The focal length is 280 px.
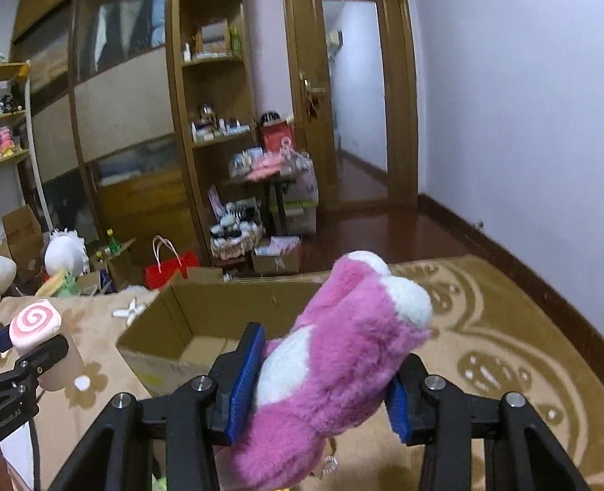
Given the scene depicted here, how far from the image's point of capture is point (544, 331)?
31.8cm

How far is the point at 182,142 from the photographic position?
1.26 meters

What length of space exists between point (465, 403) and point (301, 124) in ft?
6.46

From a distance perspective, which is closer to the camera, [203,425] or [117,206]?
[203,425]

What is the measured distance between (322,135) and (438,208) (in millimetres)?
994

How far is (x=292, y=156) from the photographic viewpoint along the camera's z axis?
134.7 centimetres

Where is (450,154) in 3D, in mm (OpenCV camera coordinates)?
(970, -615, 1606)

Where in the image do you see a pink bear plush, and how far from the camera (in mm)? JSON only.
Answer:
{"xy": [333, 374], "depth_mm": 73}

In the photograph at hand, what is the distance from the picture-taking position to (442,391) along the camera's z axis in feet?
0.21

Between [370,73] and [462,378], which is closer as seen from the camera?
[462,378]

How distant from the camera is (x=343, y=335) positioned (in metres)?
0.08

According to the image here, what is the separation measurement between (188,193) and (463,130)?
161.2 cm

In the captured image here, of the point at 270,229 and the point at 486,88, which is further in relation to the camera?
the point at 270,229

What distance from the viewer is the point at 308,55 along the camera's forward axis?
162.9cm

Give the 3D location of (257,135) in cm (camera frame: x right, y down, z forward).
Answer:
(-27.3, -66.0, 159.0)

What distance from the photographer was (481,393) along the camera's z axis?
25.4 centimetres

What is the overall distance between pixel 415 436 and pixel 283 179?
131.1 cm

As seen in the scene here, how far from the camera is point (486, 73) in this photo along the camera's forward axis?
40.41 inches
